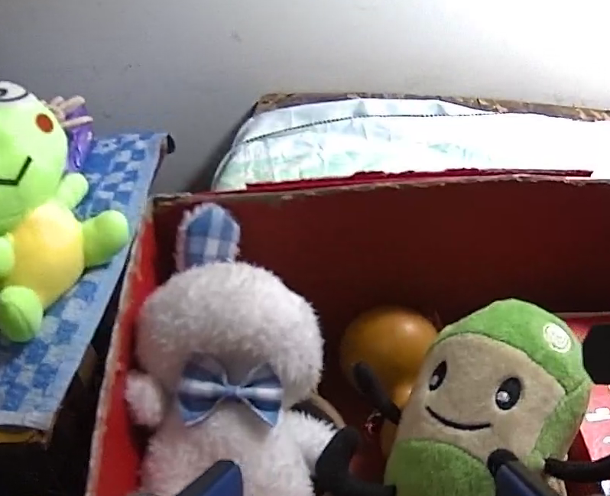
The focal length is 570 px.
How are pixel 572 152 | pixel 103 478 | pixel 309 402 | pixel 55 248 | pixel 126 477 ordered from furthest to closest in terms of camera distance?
pixel 572 152, pixel 55 248, pixel 309 402, pixel 126 477, pixel 103 478

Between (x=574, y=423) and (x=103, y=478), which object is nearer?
(x=103, y=478)

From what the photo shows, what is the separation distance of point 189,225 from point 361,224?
3.43 inches

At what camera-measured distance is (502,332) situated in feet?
0.723

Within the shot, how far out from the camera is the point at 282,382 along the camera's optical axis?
218 millimetres

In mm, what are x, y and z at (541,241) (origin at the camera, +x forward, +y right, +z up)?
(303, 133, 6)

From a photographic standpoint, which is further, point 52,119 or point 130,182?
point 130,182

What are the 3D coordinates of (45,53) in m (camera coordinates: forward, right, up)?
(0.680, -0.352, 0.269)

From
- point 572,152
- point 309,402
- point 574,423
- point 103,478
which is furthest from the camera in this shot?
point 572,152

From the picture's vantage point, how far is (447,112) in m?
0.611

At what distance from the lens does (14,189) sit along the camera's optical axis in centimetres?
37.8

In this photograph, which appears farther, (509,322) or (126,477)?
(509,322)

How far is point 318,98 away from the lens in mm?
680

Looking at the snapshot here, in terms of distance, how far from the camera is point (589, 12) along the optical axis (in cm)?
59.8

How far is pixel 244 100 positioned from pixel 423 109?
9.22 inches

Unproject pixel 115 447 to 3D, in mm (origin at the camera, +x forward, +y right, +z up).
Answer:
(181, -68, -66)

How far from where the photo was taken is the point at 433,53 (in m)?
0.660

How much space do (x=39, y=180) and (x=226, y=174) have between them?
0.201 metres

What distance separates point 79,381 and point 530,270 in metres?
0.319

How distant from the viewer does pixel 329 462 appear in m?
0.219

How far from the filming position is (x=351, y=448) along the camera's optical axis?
0.734 ft

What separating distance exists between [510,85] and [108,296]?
0.534m

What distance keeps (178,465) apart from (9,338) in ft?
0.844
